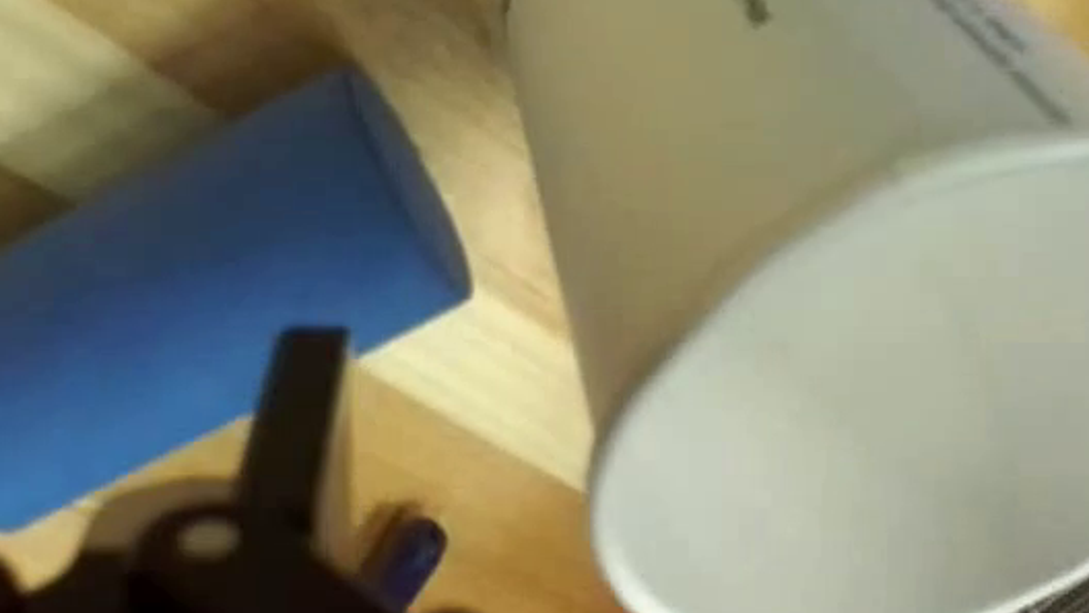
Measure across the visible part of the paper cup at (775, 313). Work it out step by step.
Physical size ≈ 6.8 cm
Edge pixels: (598, 551), (1008, 2)
Size in pixels = √((1008 − 598)² + (551 − 2)²) = 685 px
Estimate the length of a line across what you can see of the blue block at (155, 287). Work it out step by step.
Physical size ≈ 3.5 cm
Edge pixels: (106, 190), (225, 421)
Size in pixels = √((225 − 106)² + (421 − 190)²) = 260 px
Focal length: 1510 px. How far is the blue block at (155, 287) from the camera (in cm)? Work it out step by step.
Depth = focal length × physical size ÷ size in pixels = 1510 × 3.5 ÷ 260 = 20.3 cm
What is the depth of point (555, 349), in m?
0.271
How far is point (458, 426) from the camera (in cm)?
28.0
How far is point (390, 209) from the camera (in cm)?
18.7
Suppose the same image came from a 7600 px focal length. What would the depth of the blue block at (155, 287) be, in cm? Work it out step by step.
Depth = focal length × physical size ÷ size in pixels = 7600 × 3.5 ÷ 260 = 102.3 cm
